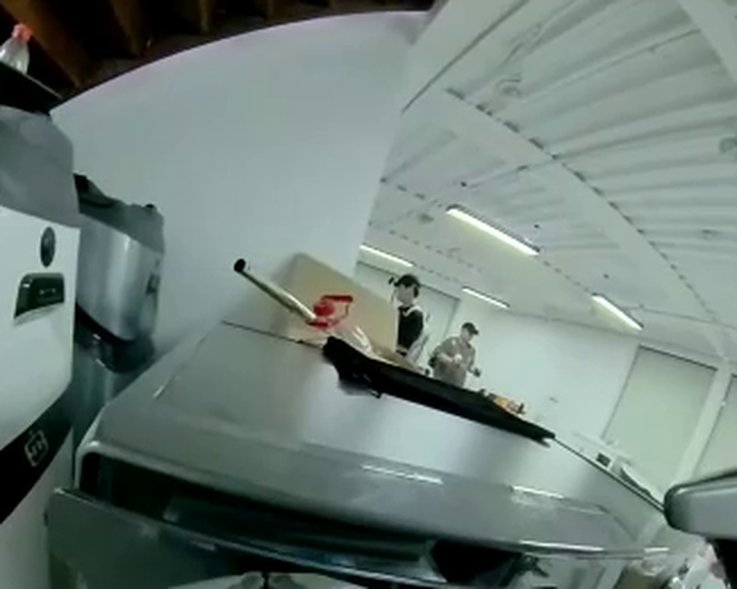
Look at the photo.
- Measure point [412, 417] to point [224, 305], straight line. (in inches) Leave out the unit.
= 50.5
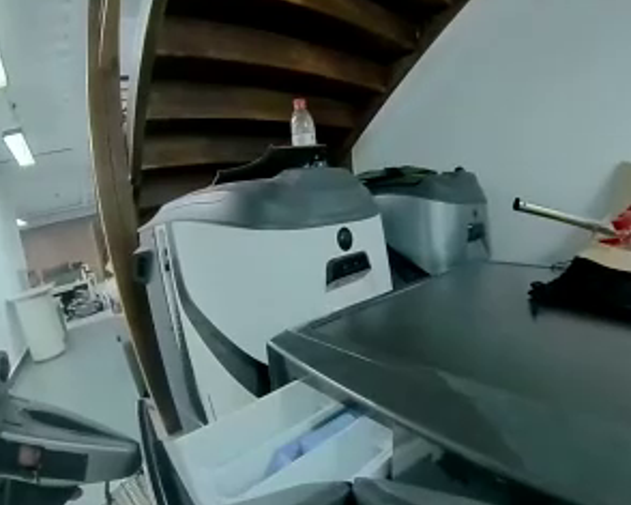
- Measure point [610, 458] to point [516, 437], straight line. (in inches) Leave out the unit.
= 2.1
